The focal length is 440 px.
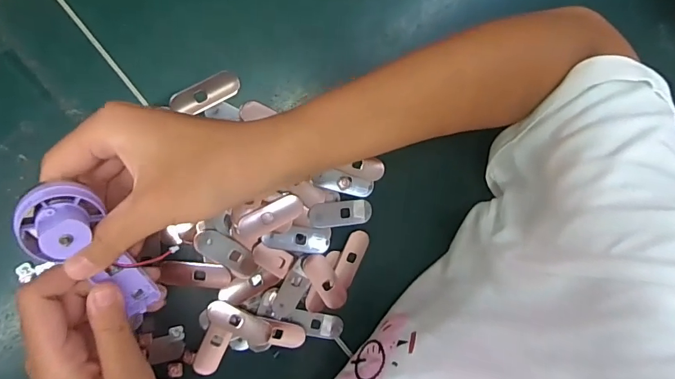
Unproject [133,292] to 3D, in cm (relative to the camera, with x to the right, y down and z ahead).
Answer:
(-12.6, 6.3, 26.9)

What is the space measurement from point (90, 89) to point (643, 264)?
33.2cm

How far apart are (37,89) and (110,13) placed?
2.73 inches

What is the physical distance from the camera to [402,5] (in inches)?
13.26

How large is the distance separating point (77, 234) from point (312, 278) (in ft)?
0.55

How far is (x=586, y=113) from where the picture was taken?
0.26 metres

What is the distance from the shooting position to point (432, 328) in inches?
11.31

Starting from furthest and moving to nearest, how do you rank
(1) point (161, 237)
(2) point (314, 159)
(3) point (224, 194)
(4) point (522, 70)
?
1. (1) point (161, 237)
2. (4) point (522, 70)
3. (2) point (314, 159)
4. (3) point (224, 194)

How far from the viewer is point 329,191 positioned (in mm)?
331

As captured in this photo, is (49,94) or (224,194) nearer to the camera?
(224,194)

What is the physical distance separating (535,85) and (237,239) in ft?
0.73

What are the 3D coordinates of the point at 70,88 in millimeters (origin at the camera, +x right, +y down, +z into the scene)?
(-179, -68, 292)

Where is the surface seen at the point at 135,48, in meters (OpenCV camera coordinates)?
(-0.138, -0.097, 0.297)

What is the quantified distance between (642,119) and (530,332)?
13.1cm

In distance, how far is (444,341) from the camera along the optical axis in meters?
0.27

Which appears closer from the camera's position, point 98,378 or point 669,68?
point 98,378

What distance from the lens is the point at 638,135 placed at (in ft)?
0.76

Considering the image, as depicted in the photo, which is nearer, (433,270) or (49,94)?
(49,94)

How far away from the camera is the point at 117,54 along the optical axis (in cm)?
29.5

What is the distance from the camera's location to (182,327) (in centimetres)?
32.0

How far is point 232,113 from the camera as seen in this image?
1.020 feet

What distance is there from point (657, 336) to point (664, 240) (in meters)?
0.04

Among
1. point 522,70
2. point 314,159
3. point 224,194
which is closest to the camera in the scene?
point 224,194
